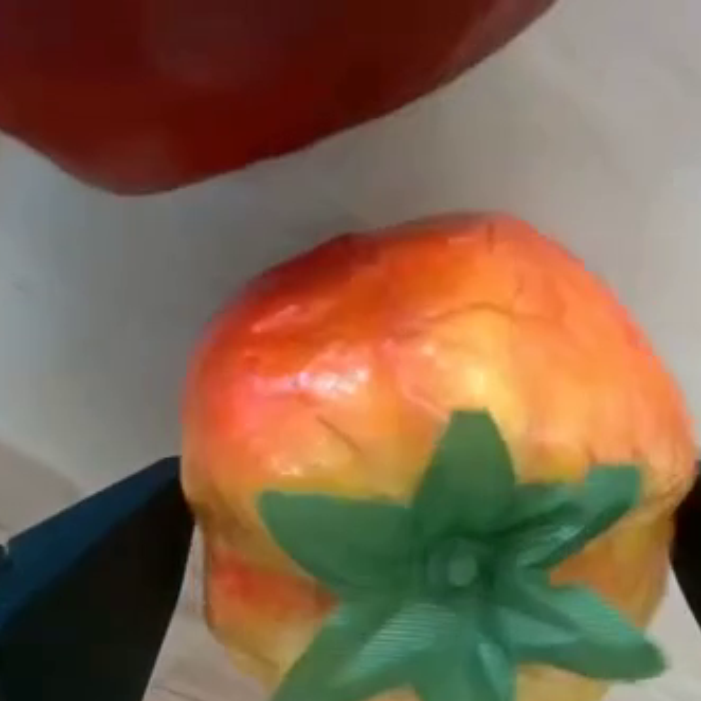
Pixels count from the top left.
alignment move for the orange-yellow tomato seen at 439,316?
That's 0.4 cm left and 3.5 cm up.
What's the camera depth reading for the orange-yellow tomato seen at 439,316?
Estimated at 7.8 cm.
